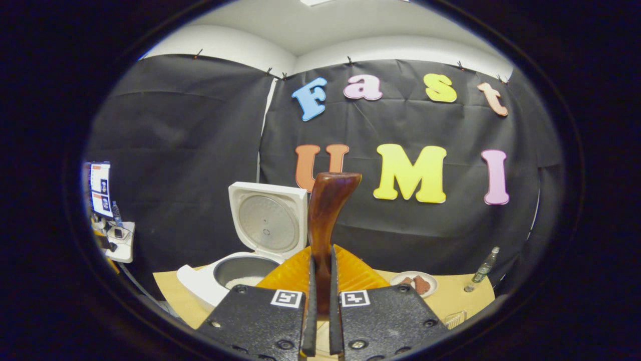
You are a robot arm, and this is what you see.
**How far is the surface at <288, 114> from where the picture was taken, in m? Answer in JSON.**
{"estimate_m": 0.945}

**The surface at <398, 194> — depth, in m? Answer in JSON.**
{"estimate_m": 0.682}

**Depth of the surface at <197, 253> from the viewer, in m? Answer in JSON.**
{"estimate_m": 0.661}

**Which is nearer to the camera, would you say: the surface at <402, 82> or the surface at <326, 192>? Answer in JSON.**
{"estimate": "surface at <326, 192>"}

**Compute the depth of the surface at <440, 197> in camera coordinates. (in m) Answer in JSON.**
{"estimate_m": 0.587}

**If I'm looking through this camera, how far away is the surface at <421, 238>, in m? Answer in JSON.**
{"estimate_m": 0.596}

